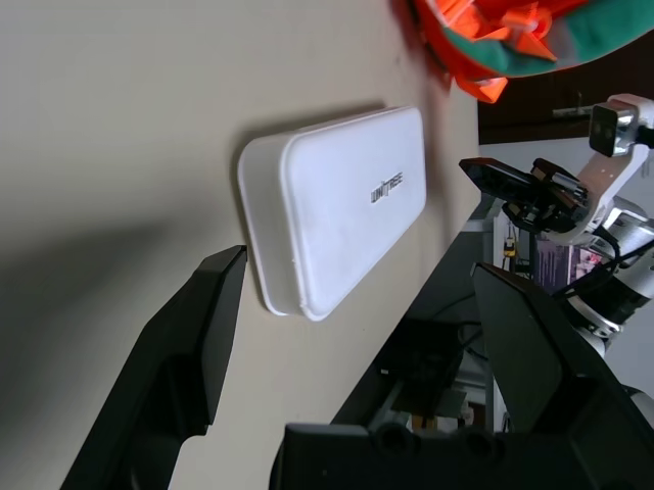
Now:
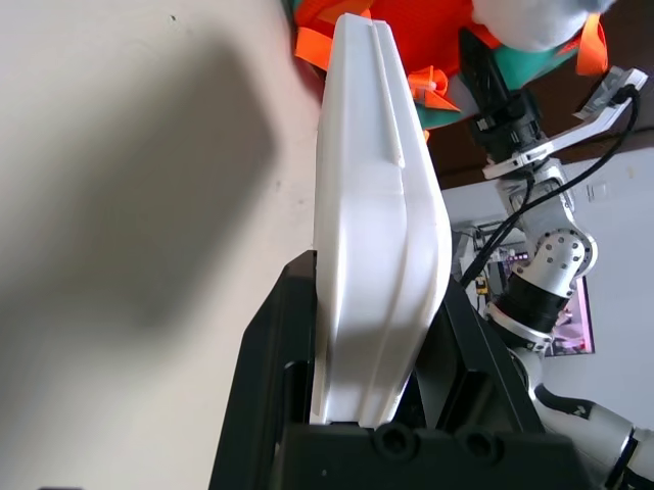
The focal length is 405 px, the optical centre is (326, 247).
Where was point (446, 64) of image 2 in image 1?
[554, 3]
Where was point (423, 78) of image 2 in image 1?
[523, 16]
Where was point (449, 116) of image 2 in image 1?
[541, 65]
